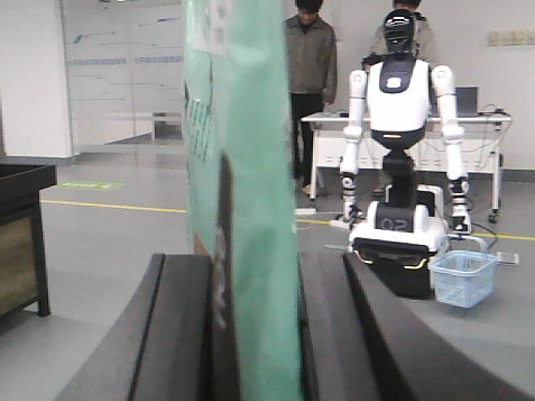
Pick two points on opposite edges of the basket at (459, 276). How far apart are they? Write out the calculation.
True span ≈ 34.1 cm
Endpoints: (435, 293), (493, 255)
Span in the image = √((493 - 435)² + (293 - 255)²) = 69 px
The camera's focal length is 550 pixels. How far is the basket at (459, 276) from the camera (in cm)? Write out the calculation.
Depth = focal length × true span / span in the image = 550 × 34.1 / 69 = 271.8 cm
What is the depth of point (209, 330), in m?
0.088
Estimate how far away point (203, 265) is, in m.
0.103
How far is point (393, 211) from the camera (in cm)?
296.8
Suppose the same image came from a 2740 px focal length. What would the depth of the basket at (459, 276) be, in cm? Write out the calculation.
Depth = focal length × true span / span in the image = 2740 × 34.1 / 69 = 1354.1 cm
